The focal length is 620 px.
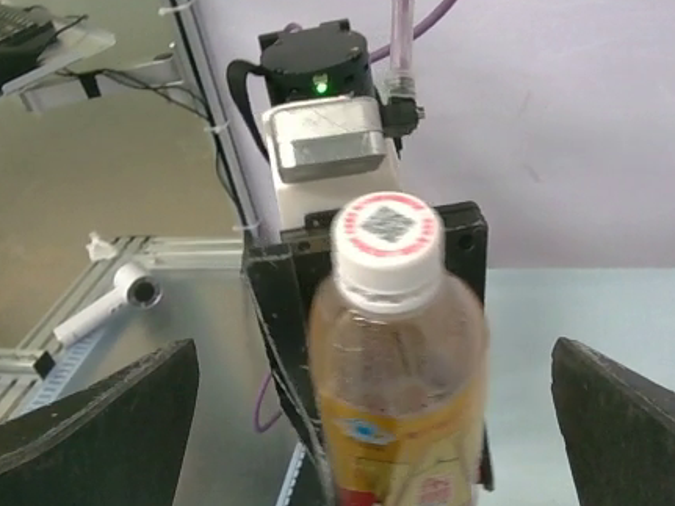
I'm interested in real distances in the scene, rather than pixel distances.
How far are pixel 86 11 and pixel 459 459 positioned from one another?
2.585ft

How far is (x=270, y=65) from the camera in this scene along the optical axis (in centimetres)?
31.3

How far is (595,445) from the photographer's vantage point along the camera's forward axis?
4.48 inches

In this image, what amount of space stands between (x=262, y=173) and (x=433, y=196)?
25.0 cm

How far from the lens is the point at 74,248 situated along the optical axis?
44.91 inches

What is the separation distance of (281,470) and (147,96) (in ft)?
1.794

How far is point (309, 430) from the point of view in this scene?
0.277m

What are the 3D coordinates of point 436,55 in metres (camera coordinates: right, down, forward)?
(0.121, -0.240, 0.752)

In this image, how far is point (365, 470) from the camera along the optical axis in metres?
0.219

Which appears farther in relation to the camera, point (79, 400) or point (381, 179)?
point (381, 179)

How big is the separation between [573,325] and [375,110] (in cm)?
57.6

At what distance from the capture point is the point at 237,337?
0.819 m

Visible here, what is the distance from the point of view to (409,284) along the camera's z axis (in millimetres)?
164

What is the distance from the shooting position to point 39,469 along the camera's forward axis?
82mm

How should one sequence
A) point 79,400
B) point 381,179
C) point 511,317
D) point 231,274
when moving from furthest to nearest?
point 231,274 → point 511,317 → point 381,179 → point 79,400

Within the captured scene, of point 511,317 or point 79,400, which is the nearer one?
point 79,400

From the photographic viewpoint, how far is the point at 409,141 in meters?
0.827

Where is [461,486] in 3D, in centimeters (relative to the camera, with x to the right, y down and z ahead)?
(4.9, 9.2, 23.5)

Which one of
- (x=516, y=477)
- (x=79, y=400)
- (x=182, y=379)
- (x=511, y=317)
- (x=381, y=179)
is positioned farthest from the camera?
(x=511, y=317)

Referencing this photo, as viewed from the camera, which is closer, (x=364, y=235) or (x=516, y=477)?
(x=364, y=235)

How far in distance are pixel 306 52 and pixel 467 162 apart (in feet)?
1.777

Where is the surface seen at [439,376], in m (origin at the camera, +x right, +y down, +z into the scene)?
(0.031, 0.038, 0.183)

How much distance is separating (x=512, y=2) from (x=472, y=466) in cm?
61.1
